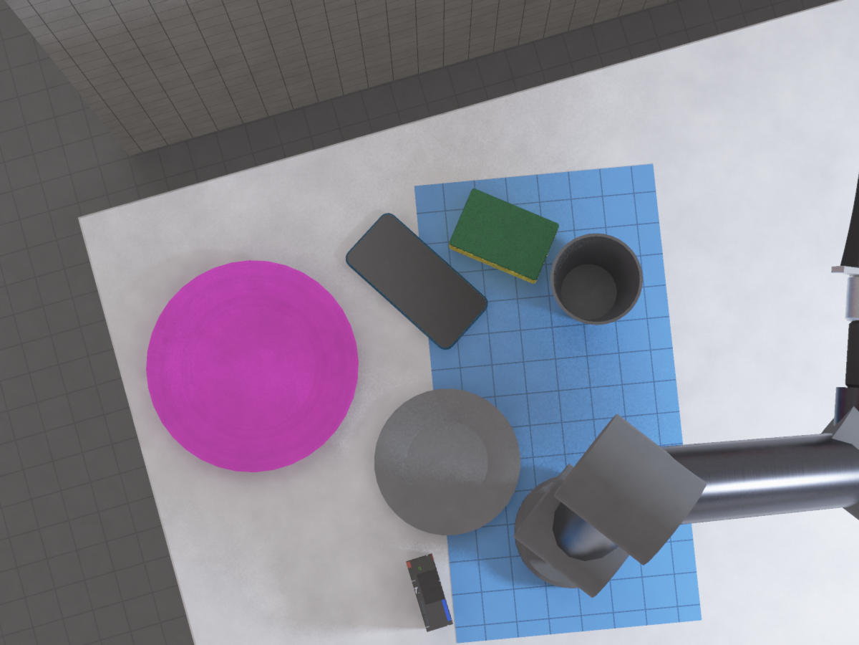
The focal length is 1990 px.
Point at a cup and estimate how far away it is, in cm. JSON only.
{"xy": [596, 279], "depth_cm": 205.6}
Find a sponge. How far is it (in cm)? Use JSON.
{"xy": [503, 236], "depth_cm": 203.1}
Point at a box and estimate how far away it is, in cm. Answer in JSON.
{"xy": [429, 592], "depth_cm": 194.5}
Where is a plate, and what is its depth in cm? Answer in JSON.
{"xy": [252, 366], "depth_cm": 204.8}
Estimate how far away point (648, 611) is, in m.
2.022
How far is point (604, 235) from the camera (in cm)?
195.8
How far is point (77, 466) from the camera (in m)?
2.850
